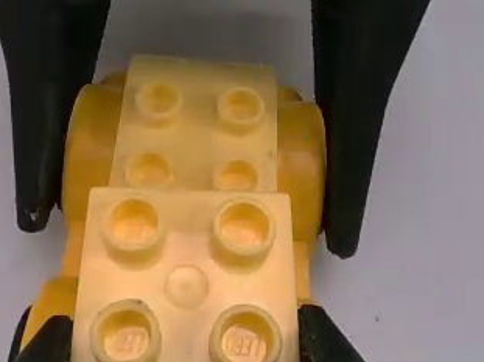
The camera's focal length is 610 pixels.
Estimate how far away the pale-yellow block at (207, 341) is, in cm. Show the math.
True size ≈ 3.1 cm
Edges: (73, 341), (298, 341)
Size in the image = 298 - 73 = 225 px
Depth = focal length × true size / size in the image = 610 × 3.1 / 225 = 8.4 cm
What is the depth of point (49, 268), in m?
0.147
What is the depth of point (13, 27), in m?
0.117
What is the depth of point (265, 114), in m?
0.120
